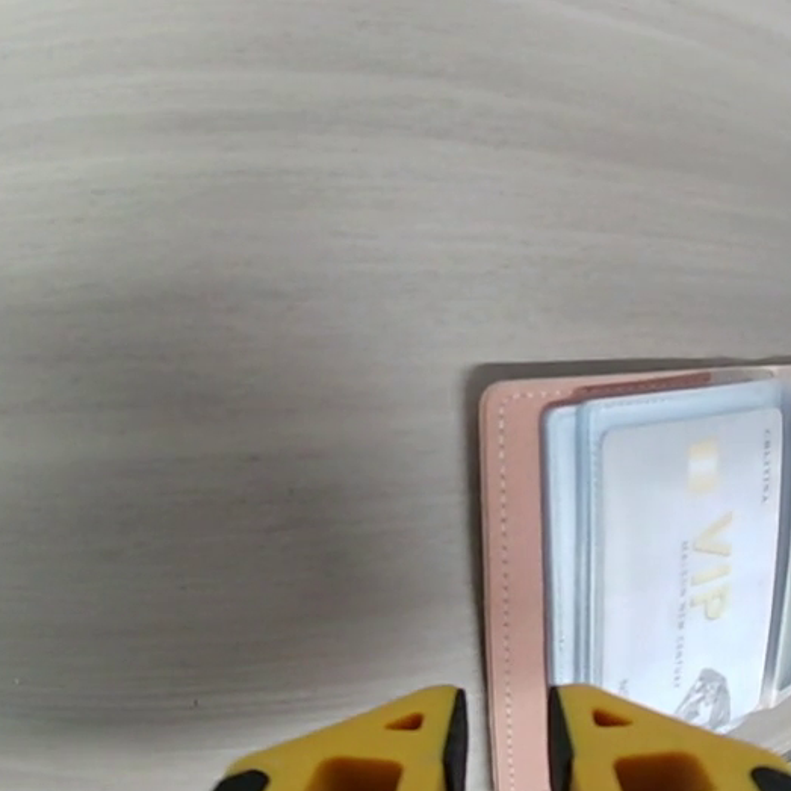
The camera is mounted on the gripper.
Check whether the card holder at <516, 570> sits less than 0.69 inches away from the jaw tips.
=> no
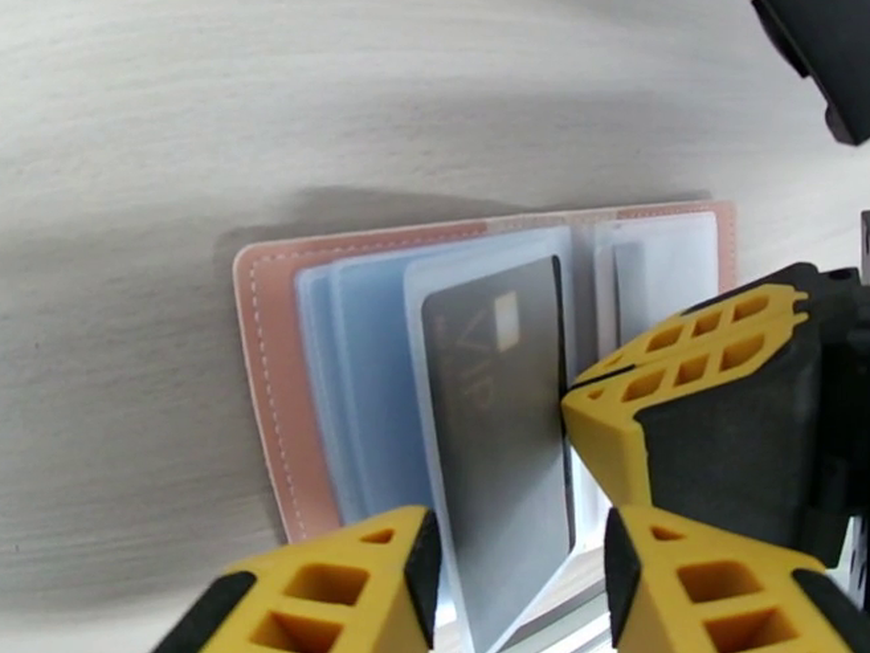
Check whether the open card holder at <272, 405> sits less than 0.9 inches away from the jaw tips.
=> no
